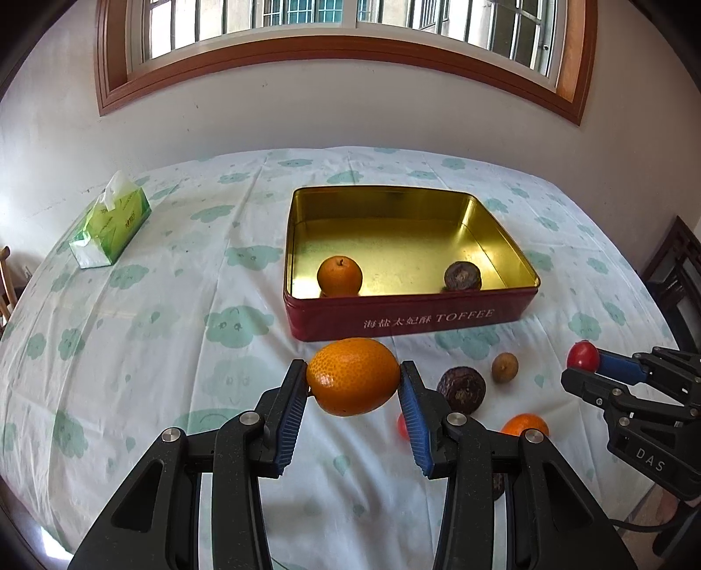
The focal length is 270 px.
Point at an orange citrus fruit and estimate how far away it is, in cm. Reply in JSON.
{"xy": [353, 376], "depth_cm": 10.3}
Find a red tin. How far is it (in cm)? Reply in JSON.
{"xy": [408, 322], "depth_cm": 21.7}
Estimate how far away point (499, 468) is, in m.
0.062
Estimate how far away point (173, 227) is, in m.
0.325
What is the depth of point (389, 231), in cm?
32.9
